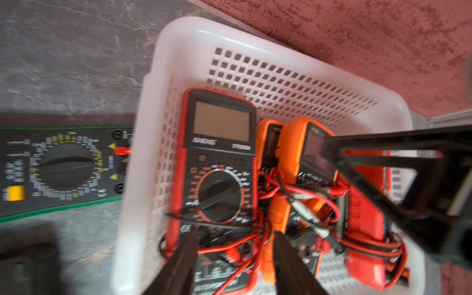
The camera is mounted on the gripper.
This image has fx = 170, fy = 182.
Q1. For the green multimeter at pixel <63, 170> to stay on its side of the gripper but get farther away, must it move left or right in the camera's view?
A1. left

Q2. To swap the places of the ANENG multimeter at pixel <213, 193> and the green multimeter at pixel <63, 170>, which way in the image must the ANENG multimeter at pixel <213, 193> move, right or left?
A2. left

